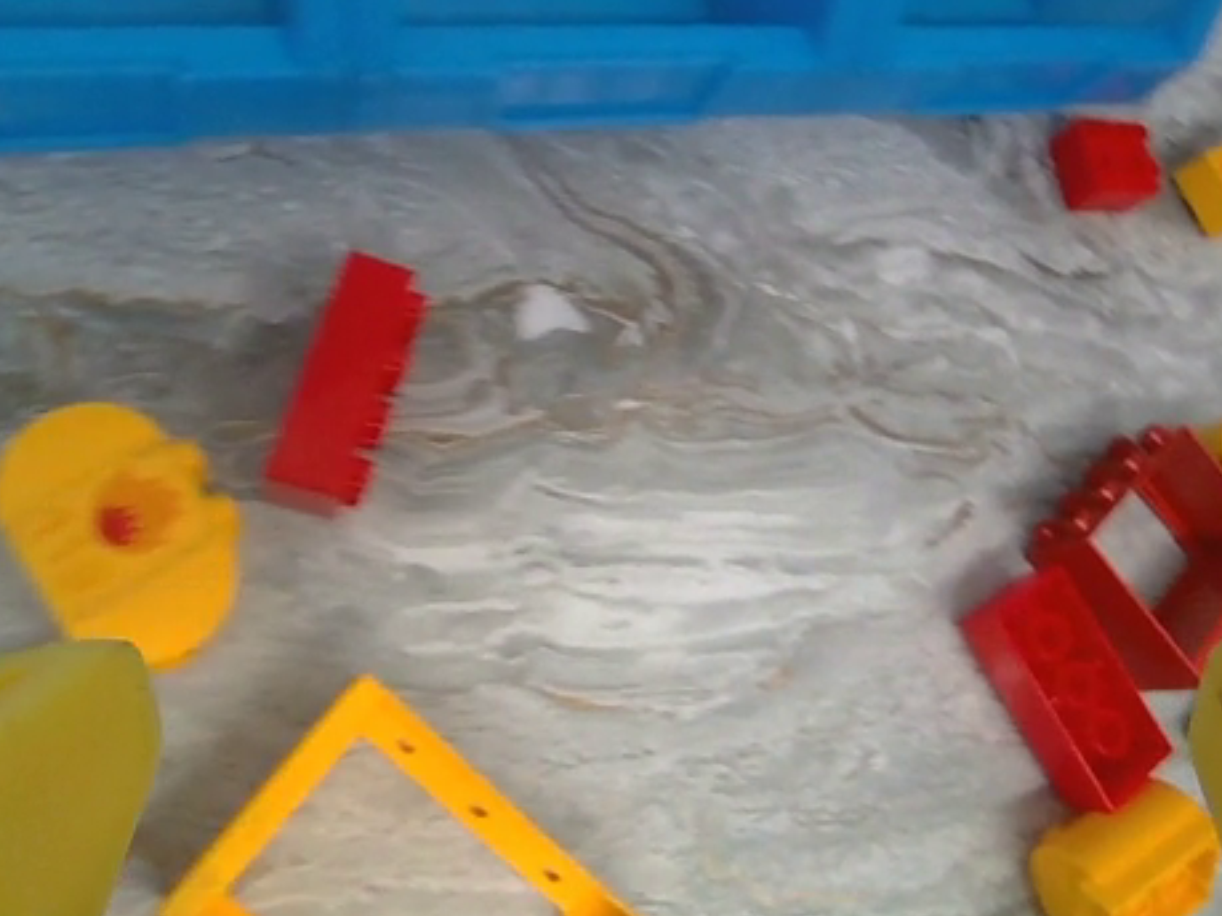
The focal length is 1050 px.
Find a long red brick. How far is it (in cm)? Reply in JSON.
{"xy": [347, 379], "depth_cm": 26.3}
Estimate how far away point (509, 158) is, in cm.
33.7
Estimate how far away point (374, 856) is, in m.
0.25
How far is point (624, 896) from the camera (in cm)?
26.9
